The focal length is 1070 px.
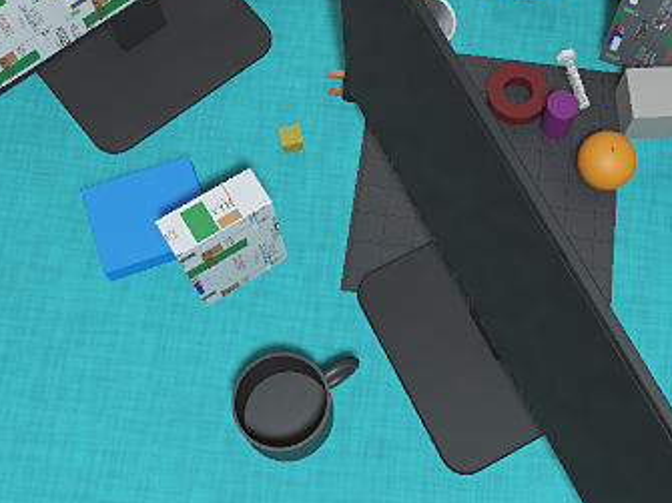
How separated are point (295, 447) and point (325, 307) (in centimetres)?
16.6

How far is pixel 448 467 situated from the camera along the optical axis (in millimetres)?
1005

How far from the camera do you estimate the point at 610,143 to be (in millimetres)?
1045

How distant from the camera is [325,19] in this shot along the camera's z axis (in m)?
1.162

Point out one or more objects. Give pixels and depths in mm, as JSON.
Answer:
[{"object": "block", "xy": [650, 103], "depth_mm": 1056}]

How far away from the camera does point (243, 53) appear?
1.142 metres

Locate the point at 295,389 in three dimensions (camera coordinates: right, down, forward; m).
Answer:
(-0.037, 0.131, 1.037)

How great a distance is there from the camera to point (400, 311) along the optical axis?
1.049m

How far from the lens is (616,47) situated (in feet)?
3.595

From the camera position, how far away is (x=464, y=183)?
0.782 m

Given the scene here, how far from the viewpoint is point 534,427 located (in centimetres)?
100.9

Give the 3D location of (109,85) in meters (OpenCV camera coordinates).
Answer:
(-0.235, -0.174, 1.136)
